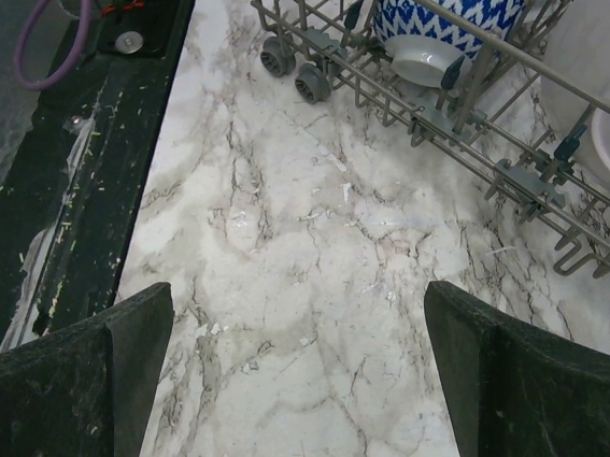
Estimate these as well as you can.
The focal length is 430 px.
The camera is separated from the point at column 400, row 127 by 38.1 centimetres.
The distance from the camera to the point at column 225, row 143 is 38.7 centimetres.
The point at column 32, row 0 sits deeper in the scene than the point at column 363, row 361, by 17.9 centimetres.
